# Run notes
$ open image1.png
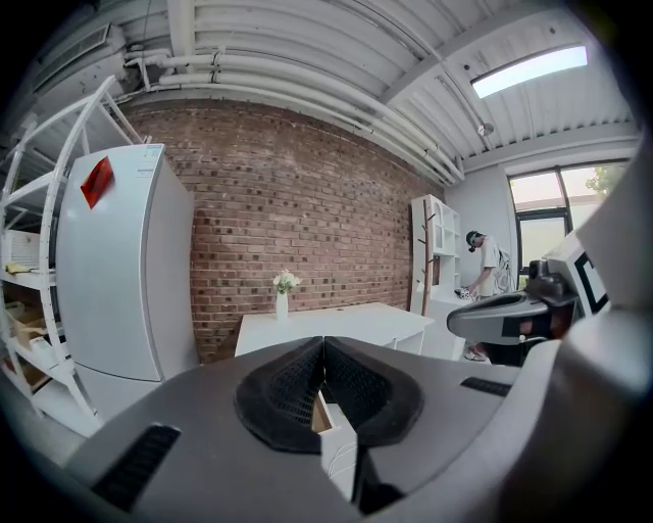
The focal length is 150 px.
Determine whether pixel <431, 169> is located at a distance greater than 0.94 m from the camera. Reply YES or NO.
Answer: YES
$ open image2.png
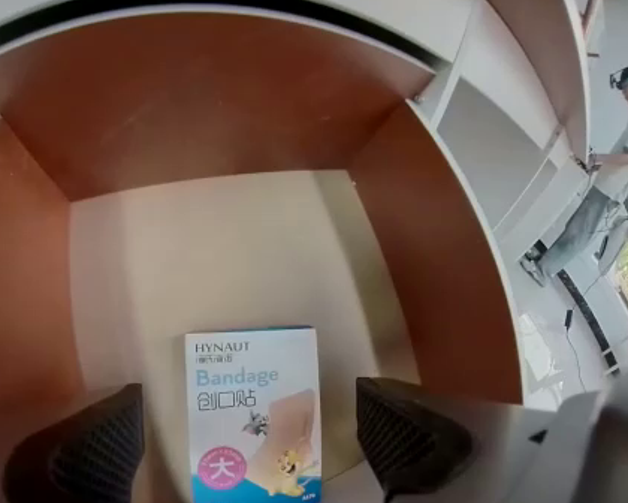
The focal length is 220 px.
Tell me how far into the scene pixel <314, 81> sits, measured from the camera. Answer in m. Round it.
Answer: about 0.13 m
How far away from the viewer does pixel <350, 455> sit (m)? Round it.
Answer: about 0.15 m
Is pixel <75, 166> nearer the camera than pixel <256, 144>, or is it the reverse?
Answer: pixel <75, 166>
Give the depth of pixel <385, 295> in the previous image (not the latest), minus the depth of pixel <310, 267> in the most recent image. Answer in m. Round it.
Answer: 1.36 m
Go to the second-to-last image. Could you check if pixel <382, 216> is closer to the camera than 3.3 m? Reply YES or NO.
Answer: YES
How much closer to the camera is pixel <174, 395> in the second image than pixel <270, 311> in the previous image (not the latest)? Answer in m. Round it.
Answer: 0.94 m
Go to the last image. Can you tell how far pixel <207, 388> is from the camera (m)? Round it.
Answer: about 0.10 m
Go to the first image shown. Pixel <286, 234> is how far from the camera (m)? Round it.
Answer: about 1.09 m
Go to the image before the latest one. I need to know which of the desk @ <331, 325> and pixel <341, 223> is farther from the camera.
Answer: pixel <341, 223>
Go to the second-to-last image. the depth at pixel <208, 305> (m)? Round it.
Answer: about 0.87 m
